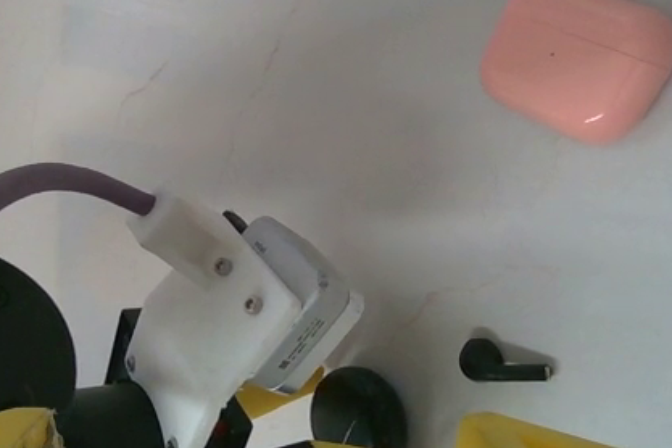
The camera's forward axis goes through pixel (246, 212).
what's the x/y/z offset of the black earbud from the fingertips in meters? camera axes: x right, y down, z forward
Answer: (0.093, 0.022, 0.140)
